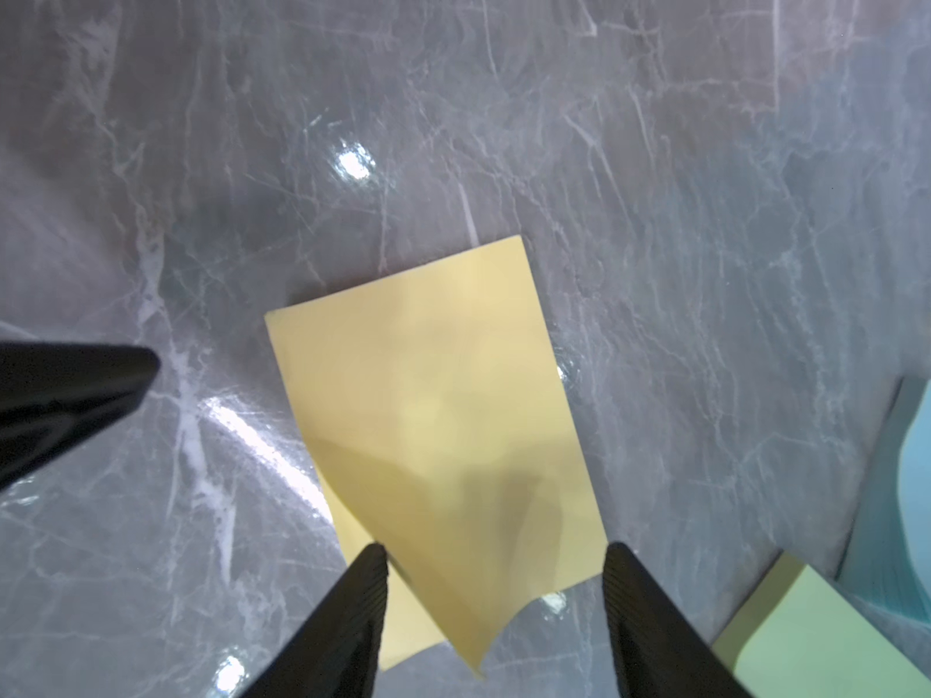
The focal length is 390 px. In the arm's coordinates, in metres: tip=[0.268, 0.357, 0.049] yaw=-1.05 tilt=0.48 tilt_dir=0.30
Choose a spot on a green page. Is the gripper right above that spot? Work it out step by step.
Green page: pixel (797, 645)
Going straight down, the gripper lands at: (489, 514)
Offset right in the image ≈ 0.105 m
Offset up in the image ≈ -0.044 m
Image right, in the arm's axes = (cos(yaw), sin(yaw)) = (cos(-1.05), sin(-1.05)) = (0.498, -0.867)
Image up, in the arm's axes = (-sin(yaw), cos(yaw)) = (0.867, 0.498)
Move = offset right × image right + offset up × image up = 0.105 × (0.498, -0.867) + (-0.044) × (0.867, 0.498) = (0.014, -0.113) m
Target = tip + move = (0.268, 0.357) + (0.014, -0.113) = (0.282, 0.244) m
Distance to move = √(0.014² + (-0.113)²) = 0.114 m
Lined up (within 0.02 m)? 0.114 ≥ 0.02, so no
